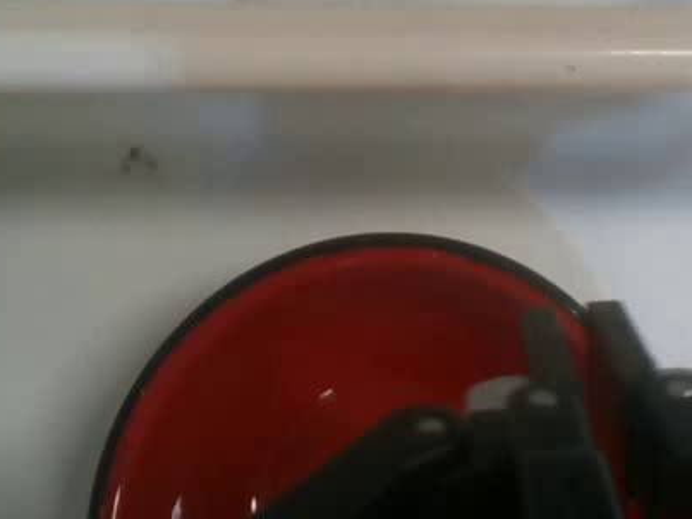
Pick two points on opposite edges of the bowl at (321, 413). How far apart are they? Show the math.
Actual span ≈ 13.2 cm
Edges: (93, 488), (522, 266)
Span in pixels = sqrt((522 - 93)^2 + (488 - 266)^2) = 483 px
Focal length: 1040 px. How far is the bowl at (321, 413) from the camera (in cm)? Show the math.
Depth = focal length * actual span / span in pixels = 1040 * 13.2 / 483 = 28.4 cm
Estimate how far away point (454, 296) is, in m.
0.299
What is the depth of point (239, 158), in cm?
34.6
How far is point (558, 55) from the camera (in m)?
0.228
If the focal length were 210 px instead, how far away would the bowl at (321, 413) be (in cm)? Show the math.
Depth = focal length * actual span / span in pixels = 210 * 13.2 / 483 = 5.7 cm
